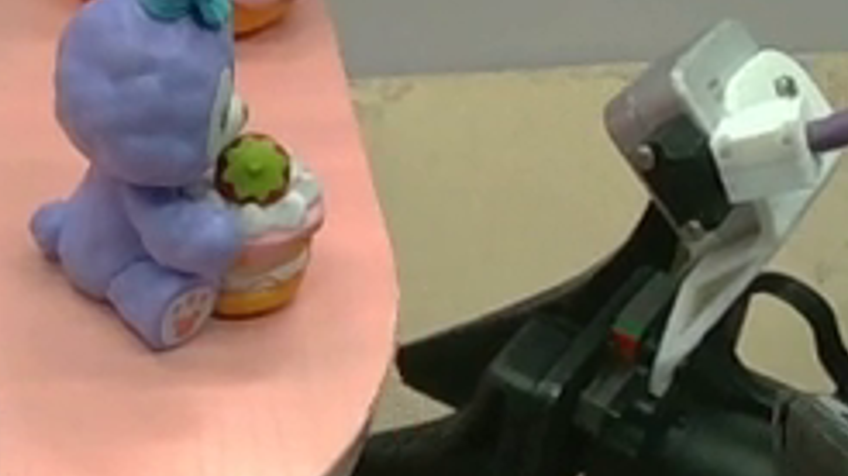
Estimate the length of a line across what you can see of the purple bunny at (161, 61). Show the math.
True span ≈ 2.7 cm
Endpoints: (60, 50), (232, 69)
Span in pixels = √((232 - 60)² + (69 - 50)²) = 173 px
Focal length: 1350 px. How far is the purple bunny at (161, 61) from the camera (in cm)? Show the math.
Depth = focal length × true span / span in pixels = 1350 × 2.7 / 173 = 21.1 cm
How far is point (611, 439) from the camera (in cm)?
31.0
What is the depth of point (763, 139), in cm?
28.4
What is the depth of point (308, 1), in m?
0.330
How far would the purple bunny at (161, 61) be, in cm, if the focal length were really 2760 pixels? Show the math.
Depth = focal length × true span / span in pixels = 2760 × 2.7 / 173 = 43.1 cm
